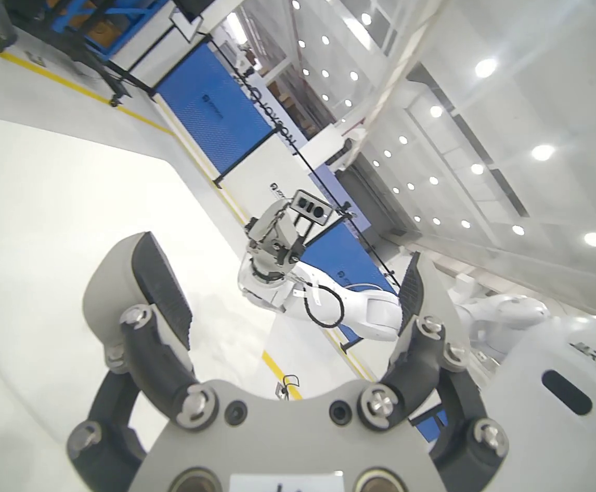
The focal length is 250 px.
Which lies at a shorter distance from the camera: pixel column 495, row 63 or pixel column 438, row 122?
pixel column 495, row 63
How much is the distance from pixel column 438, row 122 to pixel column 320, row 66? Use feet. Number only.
10.2
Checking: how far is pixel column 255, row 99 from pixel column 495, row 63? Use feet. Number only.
9.3
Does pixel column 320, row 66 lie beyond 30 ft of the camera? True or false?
false
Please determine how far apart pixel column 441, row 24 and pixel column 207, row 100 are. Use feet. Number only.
10.1
